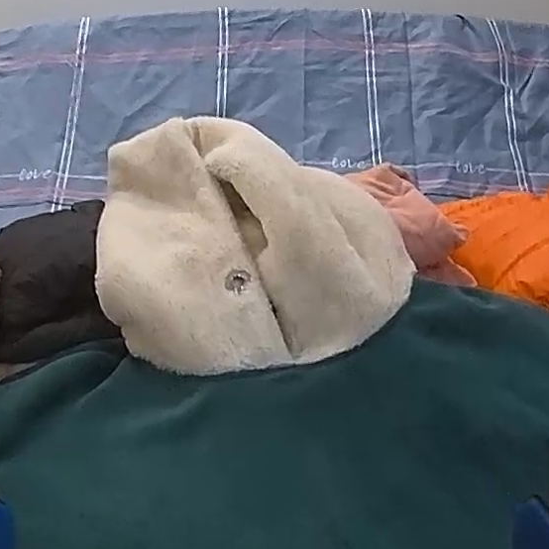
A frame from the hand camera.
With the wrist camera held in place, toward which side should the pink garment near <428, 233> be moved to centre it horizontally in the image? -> Left
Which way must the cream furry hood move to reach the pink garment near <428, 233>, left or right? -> Right
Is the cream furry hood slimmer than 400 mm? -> Yes
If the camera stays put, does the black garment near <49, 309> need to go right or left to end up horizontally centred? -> Right
